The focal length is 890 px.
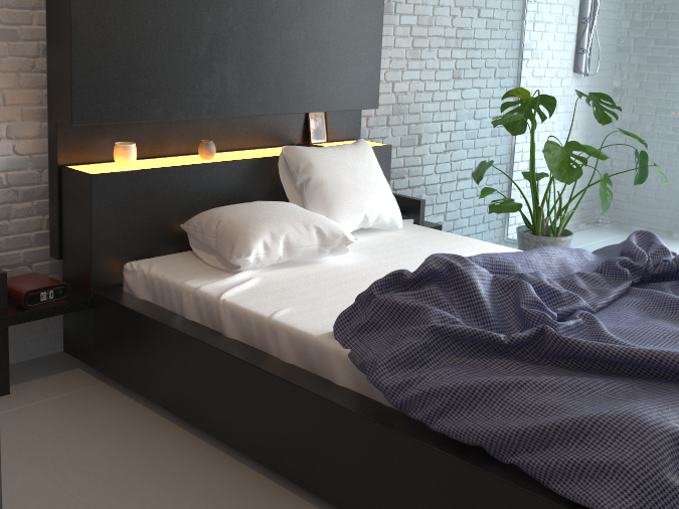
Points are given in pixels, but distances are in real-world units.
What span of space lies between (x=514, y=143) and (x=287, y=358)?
11.0 ft

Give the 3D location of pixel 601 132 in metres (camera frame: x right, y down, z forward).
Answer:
(1.54, -0.72, 5.22)

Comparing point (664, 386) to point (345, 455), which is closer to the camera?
point (664, 386)

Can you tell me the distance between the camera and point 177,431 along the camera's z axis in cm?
298

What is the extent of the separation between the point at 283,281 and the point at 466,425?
1.15 m

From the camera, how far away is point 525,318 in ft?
8.41

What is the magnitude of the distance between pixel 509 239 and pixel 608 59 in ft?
4.32

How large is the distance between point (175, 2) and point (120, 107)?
0.47 metres

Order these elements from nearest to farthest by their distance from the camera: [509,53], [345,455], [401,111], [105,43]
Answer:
[345,455], [105,43], [401,111], [509,53]

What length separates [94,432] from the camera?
2.94 meters

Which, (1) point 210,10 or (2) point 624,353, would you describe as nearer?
(2) point 624,353

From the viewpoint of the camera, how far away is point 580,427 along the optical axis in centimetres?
203

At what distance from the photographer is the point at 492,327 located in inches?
101

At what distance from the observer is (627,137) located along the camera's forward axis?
16.8 ft

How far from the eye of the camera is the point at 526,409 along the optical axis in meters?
2.15

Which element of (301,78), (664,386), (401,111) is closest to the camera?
(664,386)

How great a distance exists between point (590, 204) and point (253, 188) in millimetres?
2454

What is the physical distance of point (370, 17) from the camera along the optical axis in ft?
13.8

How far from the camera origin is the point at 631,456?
6.33 feet

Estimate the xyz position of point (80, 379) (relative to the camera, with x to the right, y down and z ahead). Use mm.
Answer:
(-964, 465, 3341)

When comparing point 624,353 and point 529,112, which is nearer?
point 624,353

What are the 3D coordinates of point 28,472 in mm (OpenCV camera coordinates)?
(-922, 643, 2675)

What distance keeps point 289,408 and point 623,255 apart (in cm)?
134
